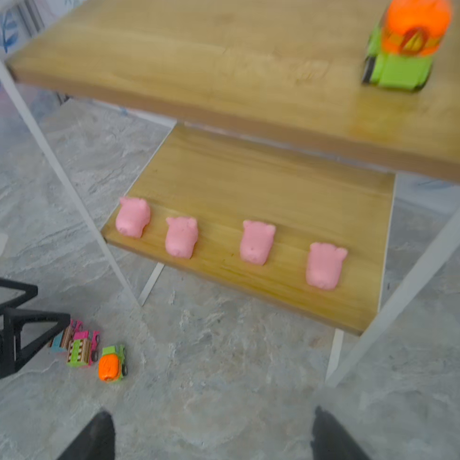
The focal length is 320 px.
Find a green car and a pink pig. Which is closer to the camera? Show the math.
Green car: at (392, 71), depth ~ 15.3 cm
Pink pig: at (326, 255), depth ~ 28.6 cm
Comparison: 15.3 < 28.6
Closer: green car
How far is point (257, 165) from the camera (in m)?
0.391
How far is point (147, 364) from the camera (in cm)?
43.2
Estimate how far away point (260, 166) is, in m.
0.389
